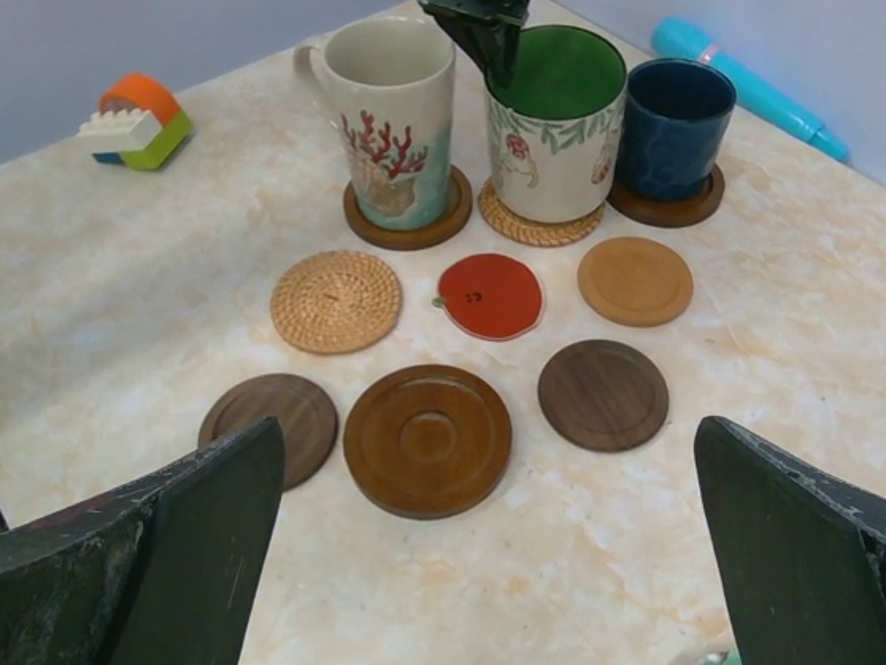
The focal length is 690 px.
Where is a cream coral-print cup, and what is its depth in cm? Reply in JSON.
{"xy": [391, 102], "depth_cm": 45.5}
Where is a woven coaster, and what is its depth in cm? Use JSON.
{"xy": [534, 230], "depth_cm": 56.6}
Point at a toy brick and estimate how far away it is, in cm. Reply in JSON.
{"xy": [137, 118], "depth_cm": 58.5}
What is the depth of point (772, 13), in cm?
65.0
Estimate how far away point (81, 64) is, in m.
0.667
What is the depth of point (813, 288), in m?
0.547
